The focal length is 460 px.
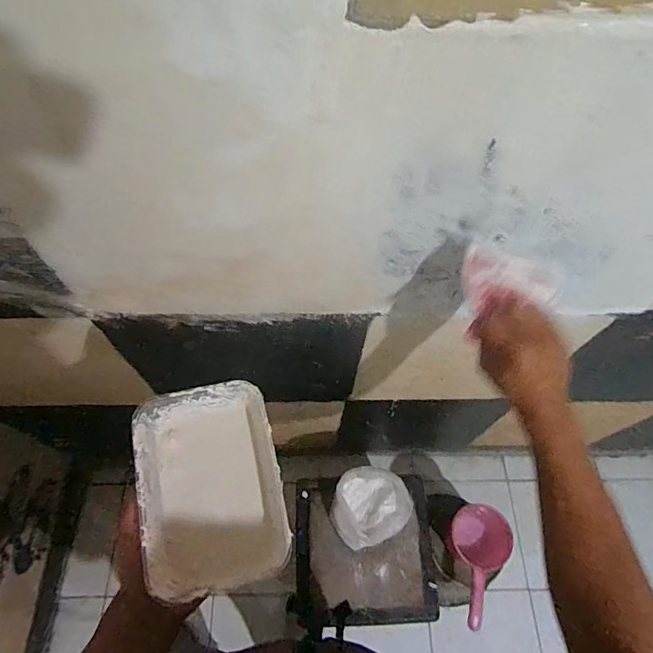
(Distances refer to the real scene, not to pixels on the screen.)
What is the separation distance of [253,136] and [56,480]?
3.723 feet

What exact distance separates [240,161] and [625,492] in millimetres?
1683

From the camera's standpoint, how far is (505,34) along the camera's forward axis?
330mm

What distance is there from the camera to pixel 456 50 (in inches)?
13.29

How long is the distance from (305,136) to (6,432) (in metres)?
0.964

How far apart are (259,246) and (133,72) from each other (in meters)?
0.214

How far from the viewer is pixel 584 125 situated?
1.298ft

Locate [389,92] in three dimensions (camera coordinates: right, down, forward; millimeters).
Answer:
(50, -184, 361)

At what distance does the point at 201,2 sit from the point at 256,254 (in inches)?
10.51

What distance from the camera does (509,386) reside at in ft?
1.554

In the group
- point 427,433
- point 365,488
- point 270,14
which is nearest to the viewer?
point 270,14

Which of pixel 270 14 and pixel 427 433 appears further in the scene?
pixel 427 433

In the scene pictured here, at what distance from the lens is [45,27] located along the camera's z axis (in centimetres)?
32.2

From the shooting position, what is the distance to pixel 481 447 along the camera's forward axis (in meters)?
1.368

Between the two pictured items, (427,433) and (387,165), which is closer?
(387,165)

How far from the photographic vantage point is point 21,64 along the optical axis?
341 millimetres

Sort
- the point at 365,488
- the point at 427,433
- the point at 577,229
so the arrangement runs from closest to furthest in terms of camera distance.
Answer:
the point at 577,229, the point at 365,488, the point at 427,433

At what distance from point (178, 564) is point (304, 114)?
0.394 meters

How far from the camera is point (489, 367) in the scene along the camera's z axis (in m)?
0.494

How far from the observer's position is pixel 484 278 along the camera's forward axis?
49.4 centimetres

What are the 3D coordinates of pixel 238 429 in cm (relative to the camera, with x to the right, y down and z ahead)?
(-8.7, 10.2, 45.3)

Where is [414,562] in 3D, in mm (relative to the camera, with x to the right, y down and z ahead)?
(184, 493, 959)

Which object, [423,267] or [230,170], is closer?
[230,170]
